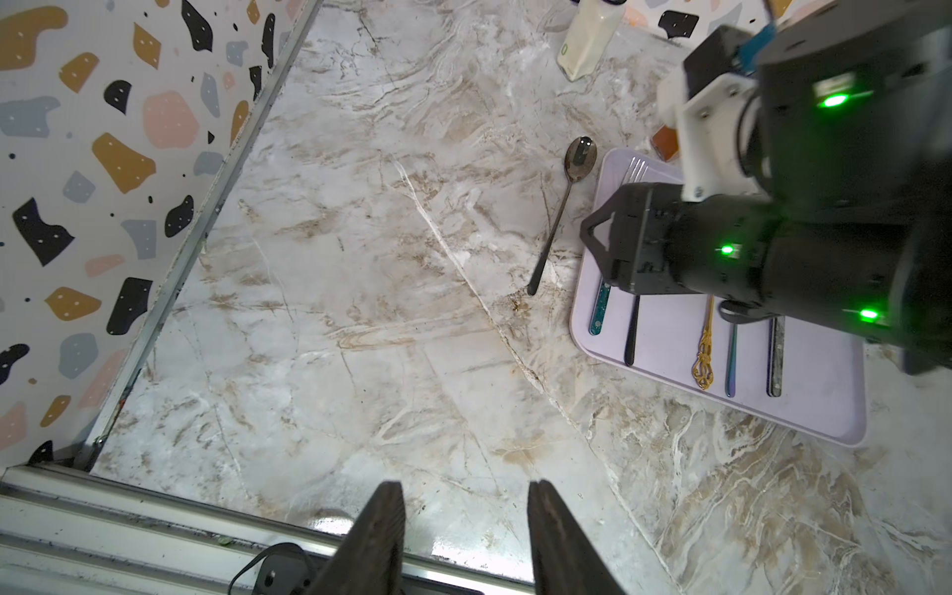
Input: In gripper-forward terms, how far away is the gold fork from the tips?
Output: It's 24.9 cm.
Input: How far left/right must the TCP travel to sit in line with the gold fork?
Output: Should be 26.7 cm to the right.
